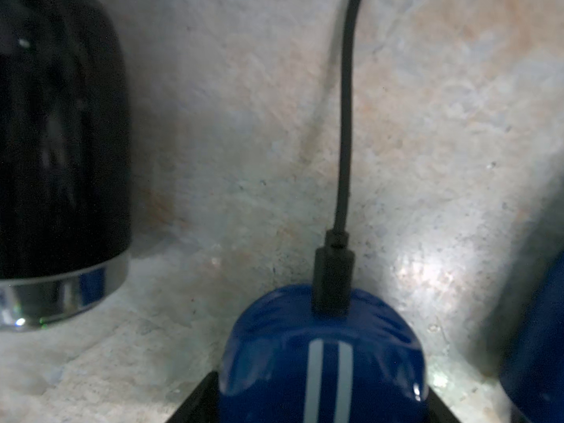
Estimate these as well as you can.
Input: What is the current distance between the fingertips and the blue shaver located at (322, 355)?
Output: 4.2cm, roughly.
